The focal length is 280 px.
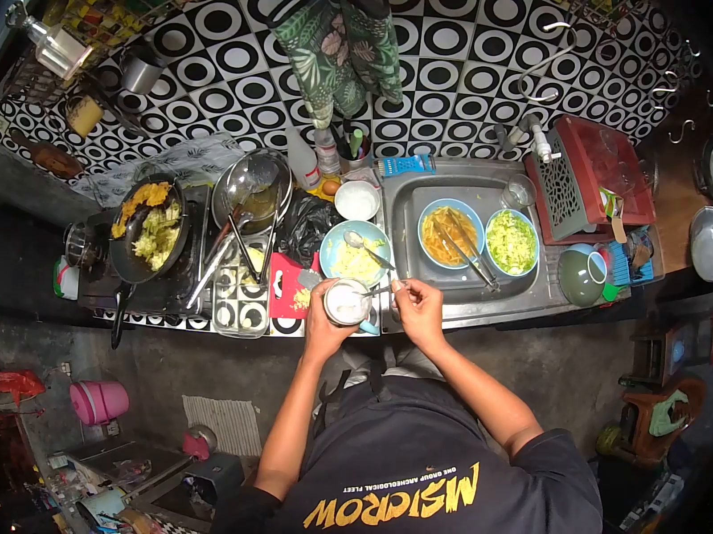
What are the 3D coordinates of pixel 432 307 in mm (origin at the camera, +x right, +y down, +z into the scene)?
(126, 68, 440)

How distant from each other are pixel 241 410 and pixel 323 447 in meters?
1.41

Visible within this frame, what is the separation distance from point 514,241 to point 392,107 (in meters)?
0.47

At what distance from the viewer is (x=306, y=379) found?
484 millimetres

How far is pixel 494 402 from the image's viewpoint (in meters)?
0.38

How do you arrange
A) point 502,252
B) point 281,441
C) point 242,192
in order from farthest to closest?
point 242,192
point 502,252
point 281,441

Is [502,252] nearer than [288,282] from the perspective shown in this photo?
Yes

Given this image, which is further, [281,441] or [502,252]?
[502,252]

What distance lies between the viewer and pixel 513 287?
81.2 centimetres

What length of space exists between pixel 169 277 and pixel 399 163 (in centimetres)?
75.1

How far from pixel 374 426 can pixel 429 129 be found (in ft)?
2.30

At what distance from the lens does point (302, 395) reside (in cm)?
47.5

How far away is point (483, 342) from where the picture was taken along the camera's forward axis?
1.47m

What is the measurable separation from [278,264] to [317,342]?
0.32 meters

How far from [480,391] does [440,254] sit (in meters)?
0.36

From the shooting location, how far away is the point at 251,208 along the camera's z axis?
2.469 ft

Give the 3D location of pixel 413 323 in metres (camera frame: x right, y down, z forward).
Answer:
(0.095, 0.094, 0.443)

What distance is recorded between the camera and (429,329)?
43.7cm

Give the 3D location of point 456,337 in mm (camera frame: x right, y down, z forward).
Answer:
(564, 397, 1438)

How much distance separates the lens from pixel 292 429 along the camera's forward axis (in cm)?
43.8

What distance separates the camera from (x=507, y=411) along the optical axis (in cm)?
36.7

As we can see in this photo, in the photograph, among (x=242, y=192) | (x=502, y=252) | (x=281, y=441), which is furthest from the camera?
(x=242, y=192)
